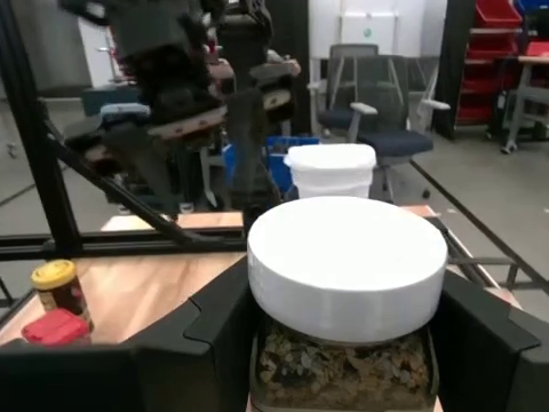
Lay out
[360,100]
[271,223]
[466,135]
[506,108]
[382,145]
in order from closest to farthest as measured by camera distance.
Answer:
[271,223]
[382,145]
[360,100]
[506,108]
[466,135]

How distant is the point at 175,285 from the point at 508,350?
0.617m

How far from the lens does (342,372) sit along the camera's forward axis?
0.238ft

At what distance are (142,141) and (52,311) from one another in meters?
0.295

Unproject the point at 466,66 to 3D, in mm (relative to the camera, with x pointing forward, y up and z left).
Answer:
(3701, 1455, -2002)

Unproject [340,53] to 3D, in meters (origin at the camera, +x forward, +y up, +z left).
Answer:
(3.166, 1.324, -0.573)

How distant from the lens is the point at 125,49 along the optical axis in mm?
248

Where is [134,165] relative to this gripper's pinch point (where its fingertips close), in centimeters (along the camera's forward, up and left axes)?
(17.8, 4.9, 12.4)

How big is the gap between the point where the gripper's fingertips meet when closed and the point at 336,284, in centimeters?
4.2

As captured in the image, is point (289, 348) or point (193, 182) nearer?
point (289, 348)

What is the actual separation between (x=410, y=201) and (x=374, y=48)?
4.639 feet

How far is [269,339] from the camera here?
0.079m

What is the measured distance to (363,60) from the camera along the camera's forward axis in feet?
9.931

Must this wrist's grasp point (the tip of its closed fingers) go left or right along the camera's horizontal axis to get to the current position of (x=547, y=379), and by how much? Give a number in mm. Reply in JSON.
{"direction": "right", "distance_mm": 20}

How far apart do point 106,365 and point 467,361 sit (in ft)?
0.217

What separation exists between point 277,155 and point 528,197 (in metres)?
1.959

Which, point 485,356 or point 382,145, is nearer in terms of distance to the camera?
point 485,356

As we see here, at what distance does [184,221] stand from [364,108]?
1.967 meters

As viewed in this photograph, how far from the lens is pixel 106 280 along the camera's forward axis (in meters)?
0.655

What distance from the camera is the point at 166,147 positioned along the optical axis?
0.307m

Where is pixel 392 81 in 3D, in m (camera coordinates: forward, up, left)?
(3.025, 1.041, -0.994)

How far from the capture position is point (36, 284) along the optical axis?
1.573 ft

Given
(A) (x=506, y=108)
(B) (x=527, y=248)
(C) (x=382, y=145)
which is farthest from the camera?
(A) (x=506, y=108)

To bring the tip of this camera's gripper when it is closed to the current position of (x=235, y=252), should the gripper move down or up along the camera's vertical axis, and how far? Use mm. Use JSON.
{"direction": "down", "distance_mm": 69}

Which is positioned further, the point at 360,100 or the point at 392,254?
the point at 360,100

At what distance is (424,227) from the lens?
8.5 centimetres

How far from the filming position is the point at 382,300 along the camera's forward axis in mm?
66
